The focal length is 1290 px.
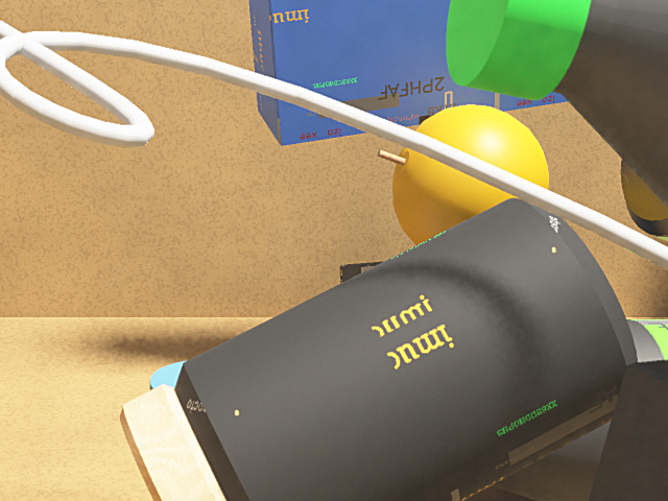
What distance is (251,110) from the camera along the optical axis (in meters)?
0.570

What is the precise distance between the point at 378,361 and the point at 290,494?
0.122 ft

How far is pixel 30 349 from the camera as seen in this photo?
0.528 meters

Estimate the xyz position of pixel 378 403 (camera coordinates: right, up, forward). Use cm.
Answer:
(1.0, -3.6, 30.5)

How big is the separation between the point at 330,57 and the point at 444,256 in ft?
0.524

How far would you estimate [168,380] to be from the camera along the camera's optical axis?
1.462 feet

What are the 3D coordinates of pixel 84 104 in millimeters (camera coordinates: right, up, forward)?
(-107, 62, 553)

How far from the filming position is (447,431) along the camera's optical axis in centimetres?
30.8

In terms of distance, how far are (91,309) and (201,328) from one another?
1.97 inches

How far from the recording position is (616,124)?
212mm

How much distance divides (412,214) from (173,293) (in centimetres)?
15.9

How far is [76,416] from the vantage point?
45.8cm

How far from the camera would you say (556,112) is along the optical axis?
604 millimetres

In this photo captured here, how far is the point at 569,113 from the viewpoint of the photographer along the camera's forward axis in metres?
0.605

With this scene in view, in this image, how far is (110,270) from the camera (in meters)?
0.573

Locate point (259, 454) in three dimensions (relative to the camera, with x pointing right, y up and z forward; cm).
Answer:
(-1.7, -4.8, 30.2)

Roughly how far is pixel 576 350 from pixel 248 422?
0.081m
